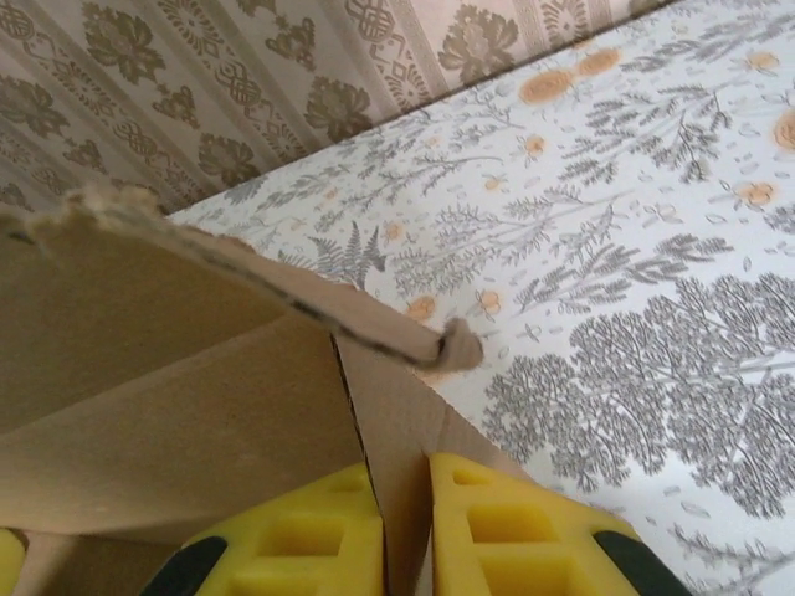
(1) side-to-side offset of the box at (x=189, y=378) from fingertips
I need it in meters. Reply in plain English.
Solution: I need to move sideways to line up with the box at (x=189, y=378), and the move is 0.043 m left.
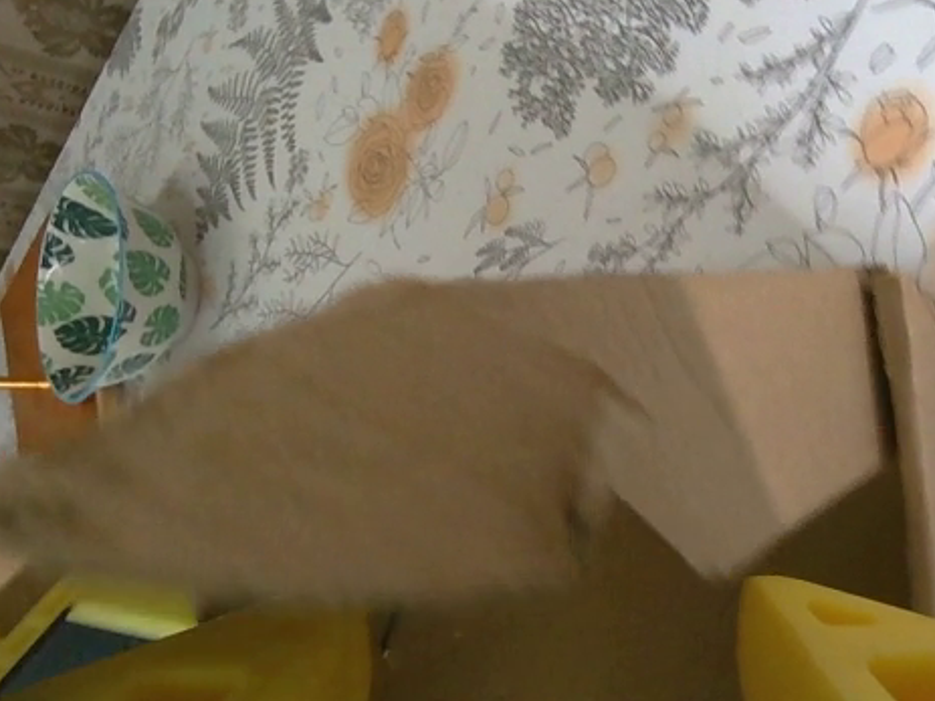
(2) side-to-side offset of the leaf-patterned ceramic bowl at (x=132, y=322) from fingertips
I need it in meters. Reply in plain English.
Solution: I need to move sideways to line up with the leaf-patterned ceramic bowl at (x=132, y=322), and the move is 0.202 m left.
